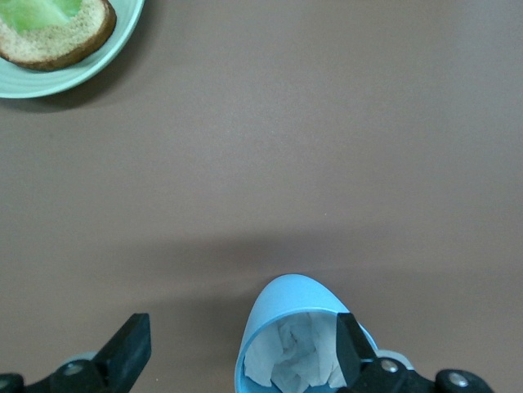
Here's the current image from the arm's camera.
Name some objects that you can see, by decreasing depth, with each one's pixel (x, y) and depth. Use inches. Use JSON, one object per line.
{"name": "light green plate", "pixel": [15, 82], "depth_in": 9.6}
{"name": "bread slice", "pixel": [49, 47], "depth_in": 9.3}
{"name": "white cloth", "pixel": [296, 353], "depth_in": 8.0}
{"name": "blue plastic cup", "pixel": [288, 295], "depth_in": 7.7}

